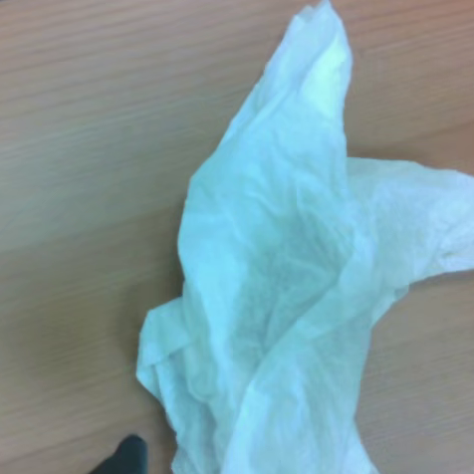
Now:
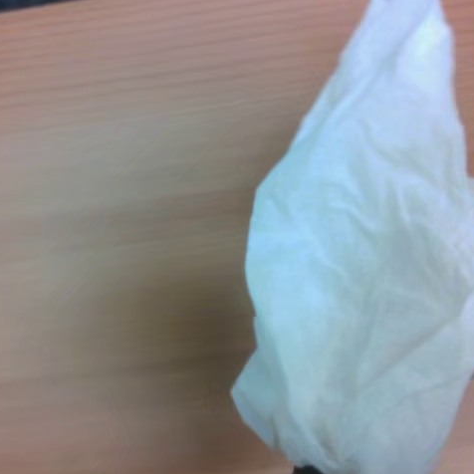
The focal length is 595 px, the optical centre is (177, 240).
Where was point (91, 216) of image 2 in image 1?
out of view
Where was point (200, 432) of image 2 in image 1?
out of view
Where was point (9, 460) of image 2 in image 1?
out of view
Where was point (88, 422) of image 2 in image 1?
out of view
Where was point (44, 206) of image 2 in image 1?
out of view
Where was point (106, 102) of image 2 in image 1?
out of view
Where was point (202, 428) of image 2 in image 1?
out of view
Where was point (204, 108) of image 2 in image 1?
out of view
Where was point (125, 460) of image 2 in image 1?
out of view
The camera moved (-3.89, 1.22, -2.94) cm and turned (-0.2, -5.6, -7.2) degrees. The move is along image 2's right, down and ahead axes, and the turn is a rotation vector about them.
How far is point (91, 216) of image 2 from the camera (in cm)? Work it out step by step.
In image 1: out of view, so can't triangulate
Depth ~ 18.9 cm
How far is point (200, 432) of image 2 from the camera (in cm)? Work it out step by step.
In image 1: out of view, so can't triangulate
Depth ~ 19.1 cm
